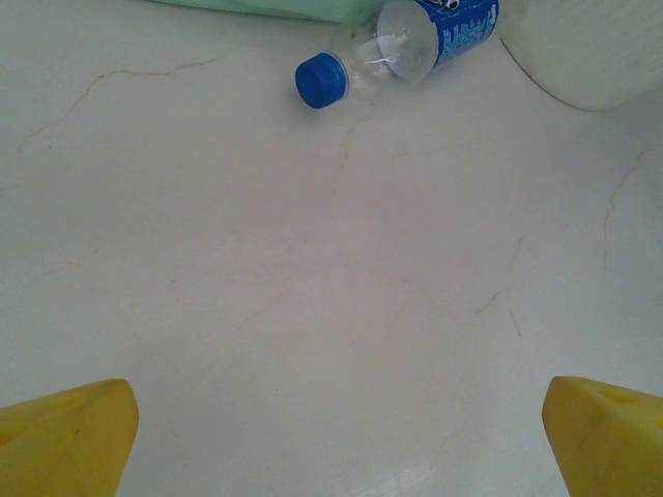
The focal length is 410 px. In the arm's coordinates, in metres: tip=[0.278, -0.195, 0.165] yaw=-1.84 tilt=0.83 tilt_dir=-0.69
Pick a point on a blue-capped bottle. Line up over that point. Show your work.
Blue-capped bottle: pixel (390, 41)
Going straight down, the gripper lands at: (229, 383)
Gap right in the image ≈ 0.088 m
Gap up in the image ≈ 0.227 m
Image right, in the arm's axes = (cos(yaw), sin(yaw)) = (cos(-1.84), sin(-1.84)) = (-0.266, -0.964)
Image up, in the arm's axes = (-sin(yaw), cos(yaw)) = (0.964, -0.266)
Move = gap right × image right + gap up × image up = 0.088 × (-0.266, -0.964) + 0.227 × (0.964, -0.266) = (0.195, -0.145) m
Target = tip + move = (0.278, -0.195) + (0.195, -0.145) = (0.473, -0.340) m
Length of the move = √(0.195² + (-0.145)²) = 0.243 m
Lined up already (within 0.02 m)? 0.243 ≥ 0.02, so no
